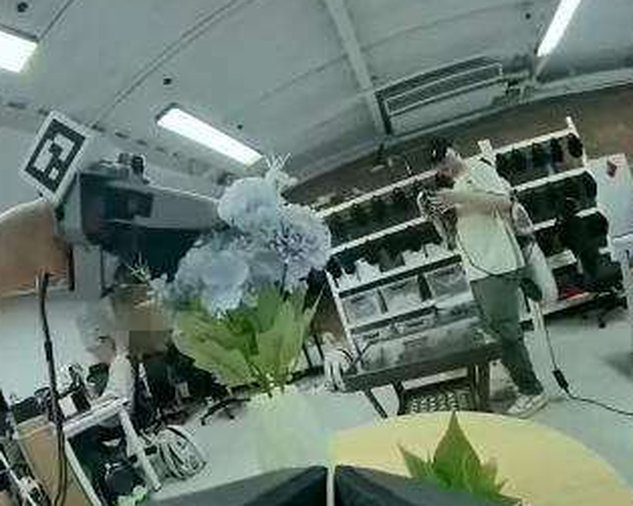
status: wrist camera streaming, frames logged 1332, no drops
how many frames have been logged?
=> 1332 frames have been logged.
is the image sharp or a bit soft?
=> It's a bit soft, with fine detail smeared across the frame.
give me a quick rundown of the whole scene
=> Blue artificial-looking flowers stand close to the camera by a round yellow tabletop, with a green leafy plant in front. Behind them, someone in a cap, light top and dark green trousers stands by a table and white shelves full of dark items and bins. On the left there's a device with a black-and-white square marker, and someone seated at a desk.
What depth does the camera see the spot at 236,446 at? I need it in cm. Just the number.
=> 232
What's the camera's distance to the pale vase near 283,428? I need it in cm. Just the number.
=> 23
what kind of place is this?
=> It looks like an indoor workshop or lab space with desks and storage shelving.
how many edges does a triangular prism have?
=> Nine edges
